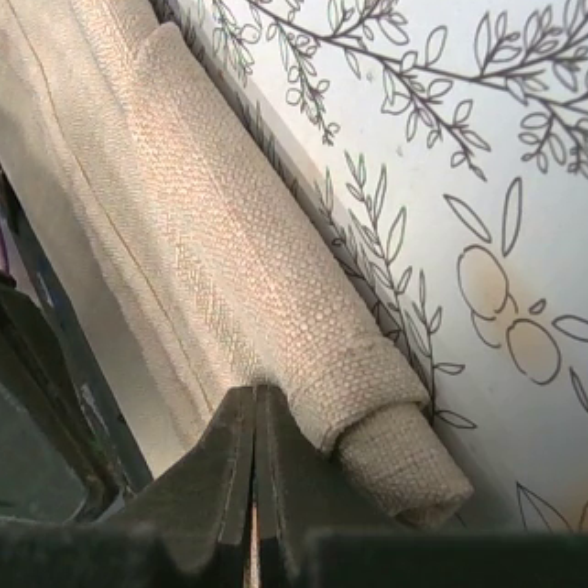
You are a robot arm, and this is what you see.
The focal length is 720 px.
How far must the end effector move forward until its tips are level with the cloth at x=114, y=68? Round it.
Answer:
approximately 0.05 meters
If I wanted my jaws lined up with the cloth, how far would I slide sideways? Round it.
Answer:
0.03 meters to the left
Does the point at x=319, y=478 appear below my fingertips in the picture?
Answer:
yes
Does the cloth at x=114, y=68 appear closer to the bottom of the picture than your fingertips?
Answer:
no
